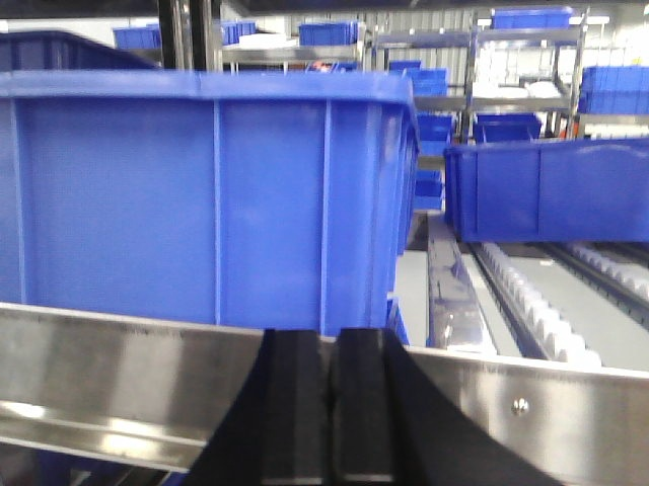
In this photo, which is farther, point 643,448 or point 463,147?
point 463,147

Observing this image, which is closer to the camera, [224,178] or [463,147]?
[224,178]

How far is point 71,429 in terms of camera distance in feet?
1.093

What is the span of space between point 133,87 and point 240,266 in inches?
4.71

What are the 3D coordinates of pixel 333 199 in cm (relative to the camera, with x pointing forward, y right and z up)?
(28.5, 0.5, 1.5)

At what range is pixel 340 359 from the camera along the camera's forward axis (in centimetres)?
10.1

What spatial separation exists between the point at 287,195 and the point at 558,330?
0.751ft

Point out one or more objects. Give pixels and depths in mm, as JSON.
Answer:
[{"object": "shelf rail", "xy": [123, 376], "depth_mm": 336}]

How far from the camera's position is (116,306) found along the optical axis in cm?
33.3

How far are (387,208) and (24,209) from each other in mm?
231

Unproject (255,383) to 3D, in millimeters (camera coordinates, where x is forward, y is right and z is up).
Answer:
(94, -13, -29)

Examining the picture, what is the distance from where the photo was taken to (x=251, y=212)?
29.6 cm

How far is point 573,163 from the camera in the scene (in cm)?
80.8

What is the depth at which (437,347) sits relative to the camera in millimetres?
321

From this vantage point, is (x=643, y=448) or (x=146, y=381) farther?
(x=146, y=381)

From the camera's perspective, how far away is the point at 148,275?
1.055ft

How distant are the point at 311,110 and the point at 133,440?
23.8 cm

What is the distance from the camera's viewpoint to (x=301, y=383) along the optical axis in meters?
0.092
